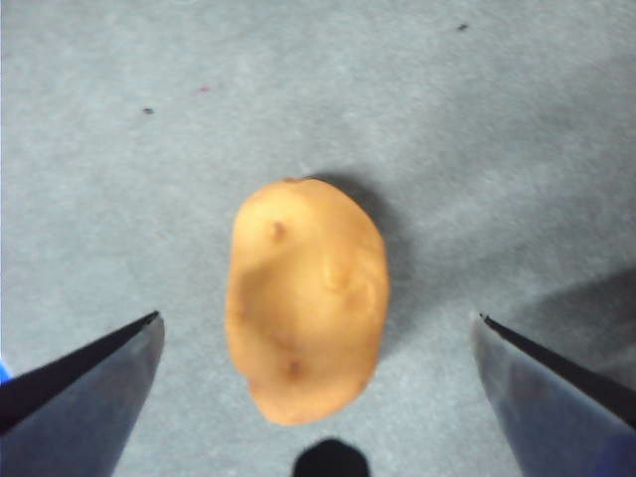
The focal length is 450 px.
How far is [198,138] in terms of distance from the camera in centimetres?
19.4

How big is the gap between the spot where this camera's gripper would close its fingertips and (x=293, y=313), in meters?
0.021

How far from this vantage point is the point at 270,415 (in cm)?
16.5

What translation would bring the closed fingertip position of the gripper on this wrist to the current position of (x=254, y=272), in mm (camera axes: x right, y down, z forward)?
(-25, -13, 25)

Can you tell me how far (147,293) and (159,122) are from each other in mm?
77

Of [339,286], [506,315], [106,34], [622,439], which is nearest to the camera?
[622,439]

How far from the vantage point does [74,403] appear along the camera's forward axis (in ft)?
0.285

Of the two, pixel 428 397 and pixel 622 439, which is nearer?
pixel 622 439

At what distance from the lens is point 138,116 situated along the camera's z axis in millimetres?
193

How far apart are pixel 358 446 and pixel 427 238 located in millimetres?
108

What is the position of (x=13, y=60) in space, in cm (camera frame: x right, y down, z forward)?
(-13.2, -7.5, 18.9)

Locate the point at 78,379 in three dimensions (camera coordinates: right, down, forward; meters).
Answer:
(-0.049, 0.028, 0.088)

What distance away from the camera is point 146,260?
20.3 cm

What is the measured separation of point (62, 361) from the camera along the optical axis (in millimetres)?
96

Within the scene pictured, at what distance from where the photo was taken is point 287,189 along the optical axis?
163mm

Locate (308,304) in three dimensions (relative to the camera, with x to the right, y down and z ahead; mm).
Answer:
(-6, 23, 152)

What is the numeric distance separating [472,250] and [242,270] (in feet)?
0.342

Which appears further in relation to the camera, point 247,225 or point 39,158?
point 39,158

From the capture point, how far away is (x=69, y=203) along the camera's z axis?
0.199 metres

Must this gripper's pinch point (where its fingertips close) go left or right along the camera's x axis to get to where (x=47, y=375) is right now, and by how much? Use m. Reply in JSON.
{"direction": "left", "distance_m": 0.055}

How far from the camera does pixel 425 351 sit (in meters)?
0.211

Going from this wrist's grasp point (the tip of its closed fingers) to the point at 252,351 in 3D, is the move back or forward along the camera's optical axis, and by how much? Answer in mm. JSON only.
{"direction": "forward", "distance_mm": 23}

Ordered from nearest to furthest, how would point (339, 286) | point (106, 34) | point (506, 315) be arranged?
point (339, 286) < point (106, 34) < point (506, 315)

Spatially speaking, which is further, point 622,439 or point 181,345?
point 181,345

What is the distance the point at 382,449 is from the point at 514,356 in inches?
5.28

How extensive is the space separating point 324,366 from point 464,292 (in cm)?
8.5

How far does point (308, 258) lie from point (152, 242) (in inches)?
3.44
